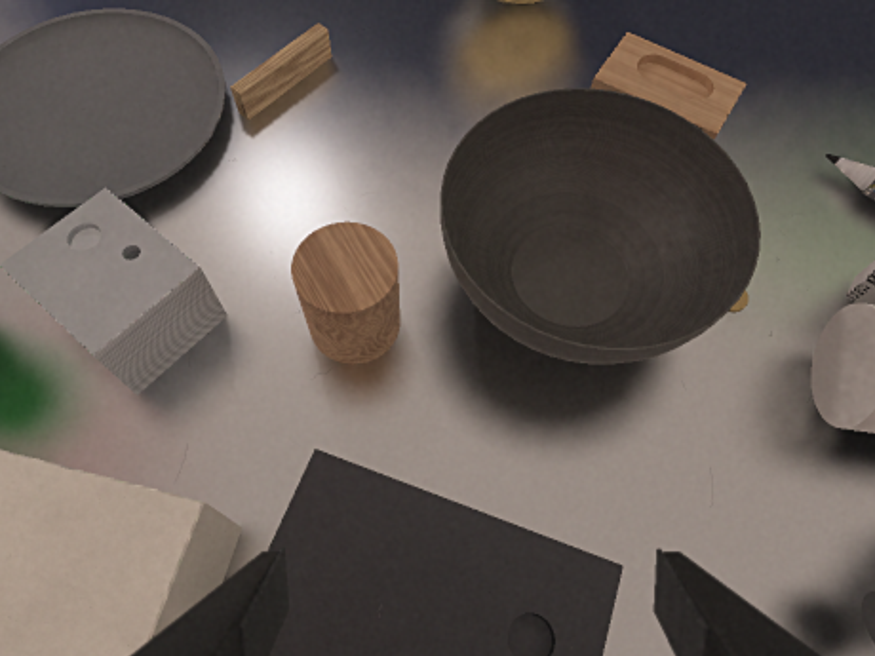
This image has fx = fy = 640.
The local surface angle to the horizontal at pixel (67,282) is 0°.
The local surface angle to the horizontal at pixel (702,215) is 61°.
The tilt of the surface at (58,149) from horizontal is 0°.
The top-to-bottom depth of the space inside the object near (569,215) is 6 cm.
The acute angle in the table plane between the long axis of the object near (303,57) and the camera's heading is 36°.
